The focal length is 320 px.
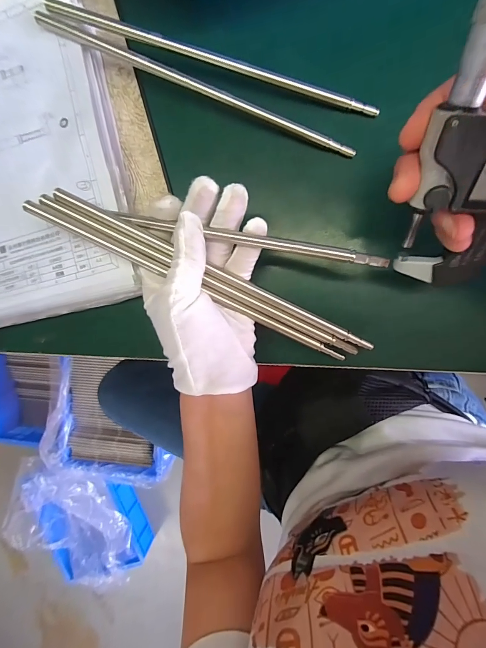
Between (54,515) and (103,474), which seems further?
(54,515)

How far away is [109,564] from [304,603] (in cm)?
98.5

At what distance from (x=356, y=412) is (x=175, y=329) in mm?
221

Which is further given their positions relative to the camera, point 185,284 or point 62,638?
point 62,638

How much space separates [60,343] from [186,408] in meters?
0.153

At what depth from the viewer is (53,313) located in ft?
0.892

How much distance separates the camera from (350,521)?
0.763 feet

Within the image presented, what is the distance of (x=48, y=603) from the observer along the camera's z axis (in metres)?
1.141

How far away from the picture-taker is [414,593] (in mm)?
180

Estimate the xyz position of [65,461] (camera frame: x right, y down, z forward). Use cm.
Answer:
(-49.3, 38.3, 89.6)

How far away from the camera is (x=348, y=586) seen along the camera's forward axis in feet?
0.661

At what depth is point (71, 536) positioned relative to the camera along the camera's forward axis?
102.9 centimetres

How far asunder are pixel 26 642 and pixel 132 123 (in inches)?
67.37

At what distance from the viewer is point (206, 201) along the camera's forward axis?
197mm

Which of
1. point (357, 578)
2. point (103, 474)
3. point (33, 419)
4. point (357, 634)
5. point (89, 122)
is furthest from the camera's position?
point (33, 419)

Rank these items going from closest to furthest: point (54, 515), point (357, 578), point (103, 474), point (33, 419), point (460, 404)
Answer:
1. point (357, 578)
2. point (460, 404)
3. point (103, 474)
4. point (54, 515)
5. point (33, 419)

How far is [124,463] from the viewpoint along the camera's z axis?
90.1cm

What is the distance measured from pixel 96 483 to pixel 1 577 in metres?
0.695

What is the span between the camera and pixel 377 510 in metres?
0.227

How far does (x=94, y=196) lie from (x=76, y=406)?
82.4 cm

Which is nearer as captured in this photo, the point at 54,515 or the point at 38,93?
the point at 38,93

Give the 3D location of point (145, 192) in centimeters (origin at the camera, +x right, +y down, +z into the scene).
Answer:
(-7.8, -10.5, 25.7)

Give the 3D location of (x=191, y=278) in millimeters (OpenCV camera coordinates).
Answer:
(-33, -29, 203)
